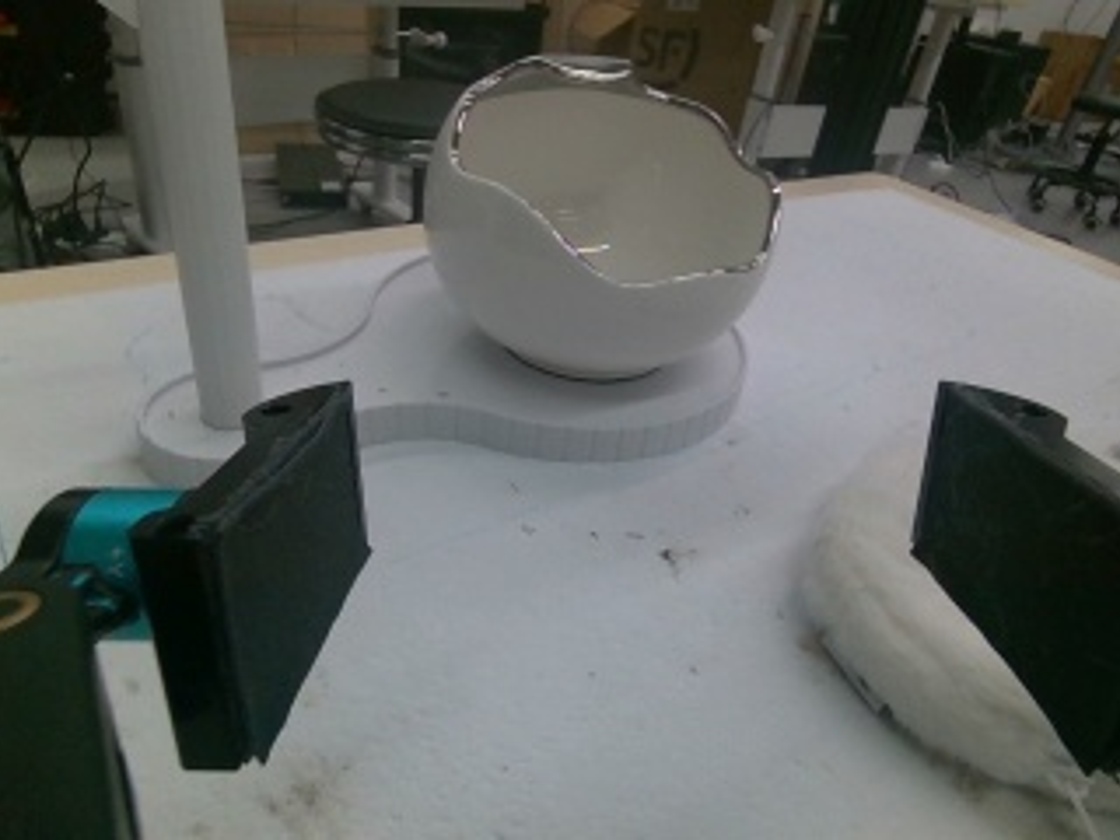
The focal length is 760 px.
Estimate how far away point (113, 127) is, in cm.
231.8
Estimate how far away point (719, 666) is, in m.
0.215
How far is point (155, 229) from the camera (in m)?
1.654
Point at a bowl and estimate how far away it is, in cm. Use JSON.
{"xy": [603, 211], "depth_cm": 33.7}
